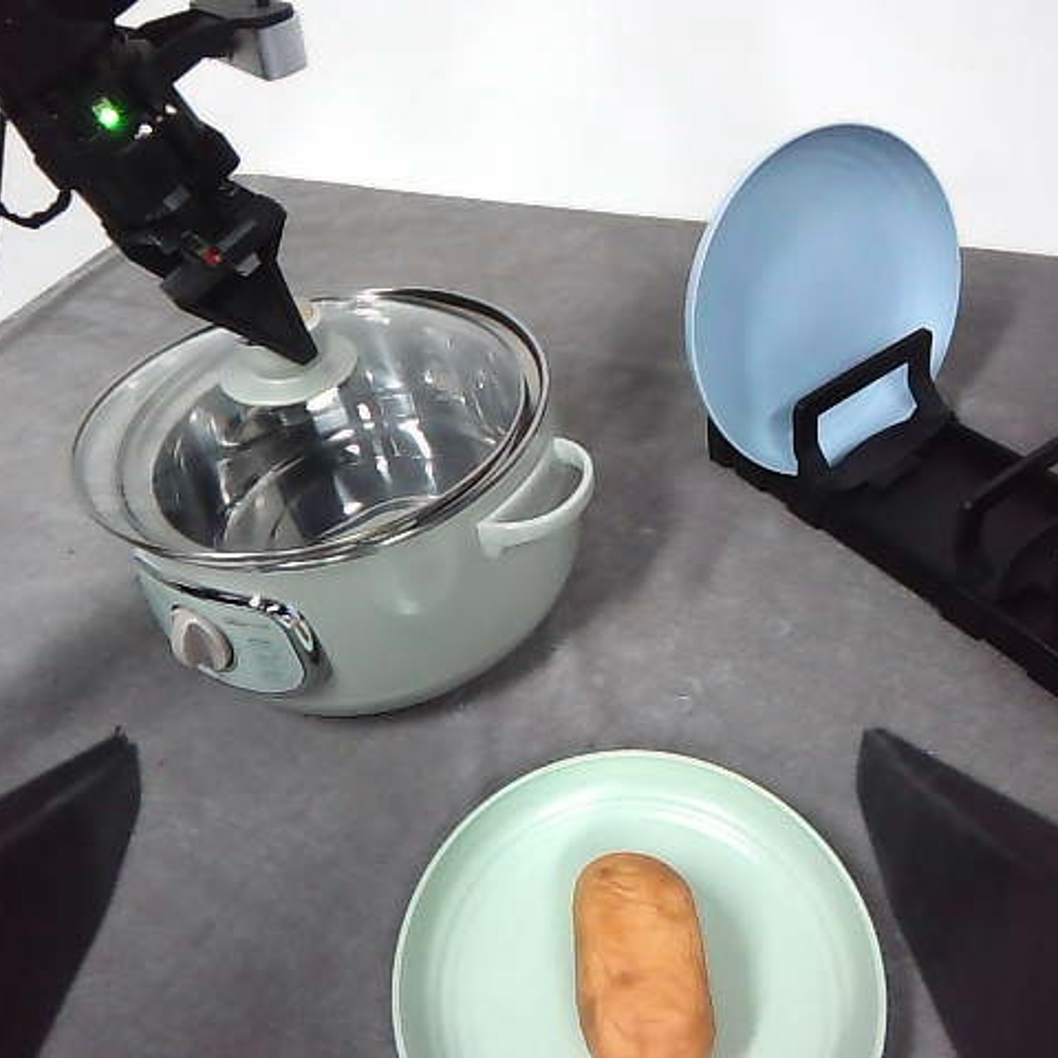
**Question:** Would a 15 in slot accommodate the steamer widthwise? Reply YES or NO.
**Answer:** YES

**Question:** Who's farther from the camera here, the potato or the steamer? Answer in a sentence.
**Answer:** My answer is the steamer.

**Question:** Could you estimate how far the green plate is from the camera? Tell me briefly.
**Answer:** About 17.8 in from the camera.

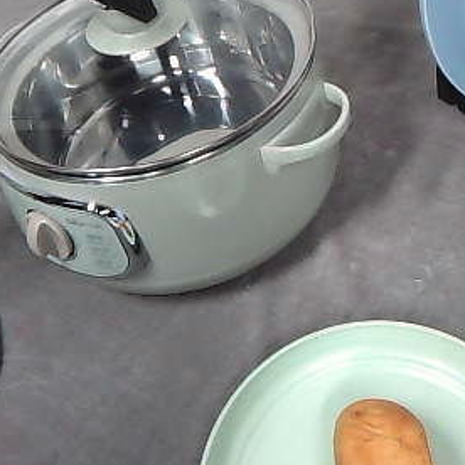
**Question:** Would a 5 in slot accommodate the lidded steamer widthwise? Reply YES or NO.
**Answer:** NO

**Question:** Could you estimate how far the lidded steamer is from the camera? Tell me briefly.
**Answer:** About 19.2 in from the camera.

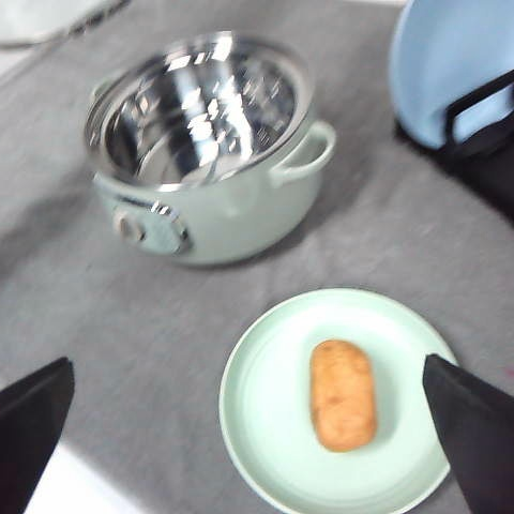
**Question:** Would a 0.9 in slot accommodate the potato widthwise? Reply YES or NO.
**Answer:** NO

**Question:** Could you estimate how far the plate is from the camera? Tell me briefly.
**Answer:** About 16.5 in from the camera.

